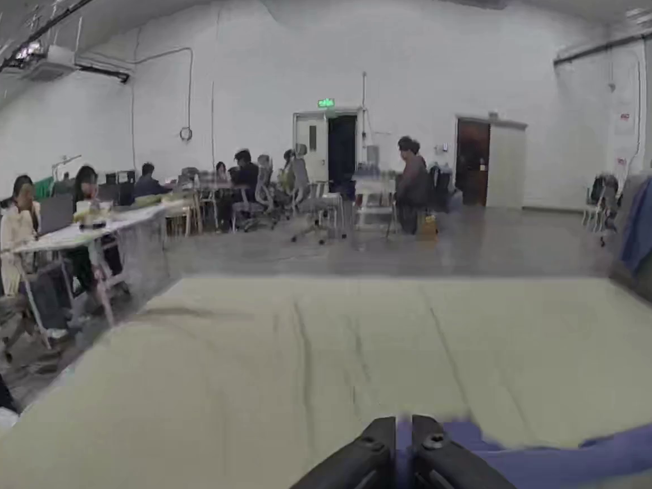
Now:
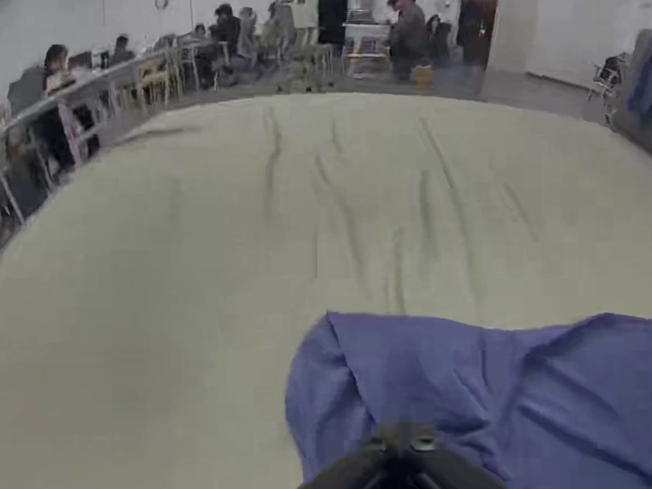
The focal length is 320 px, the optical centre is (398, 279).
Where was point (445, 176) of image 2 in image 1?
[457, 394]
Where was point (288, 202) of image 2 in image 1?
[325, 431]
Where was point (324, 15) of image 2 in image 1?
[334, 162]
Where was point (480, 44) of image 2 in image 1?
[478, 183]
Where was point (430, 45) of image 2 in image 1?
[432, 194]
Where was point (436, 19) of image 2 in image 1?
[436, 169]
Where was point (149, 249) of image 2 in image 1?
[203, 464]
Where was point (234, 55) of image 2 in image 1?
[252, 201]
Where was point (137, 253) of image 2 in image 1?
[192, 465]
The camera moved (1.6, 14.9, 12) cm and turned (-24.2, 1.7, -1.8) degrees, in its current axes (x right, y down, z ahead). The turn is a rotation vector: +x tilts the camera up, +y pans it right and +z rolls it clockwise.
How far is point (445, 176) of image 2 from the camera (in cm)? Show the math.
In image 1: (457, 394)
Lens distortion: too large to triangulate
Depth by eye ≈ 55.4 cm
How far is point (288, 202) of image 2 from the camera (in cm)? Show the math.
In image 1: (325, 431)
Lens distortion: too large to triangulate
Depth by eye ≈ 46.6 cm
